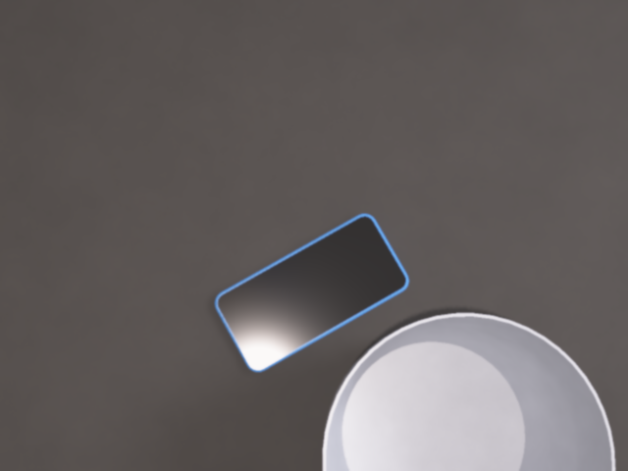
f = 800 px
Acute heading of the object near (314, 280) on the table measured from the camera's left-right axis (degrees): 30°
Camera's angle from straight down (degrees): 8°
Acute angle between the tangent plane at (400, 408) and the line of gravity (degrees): 90°
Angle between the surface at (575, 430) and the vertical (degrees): 4°
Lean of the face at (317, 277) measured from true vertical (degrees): 90°
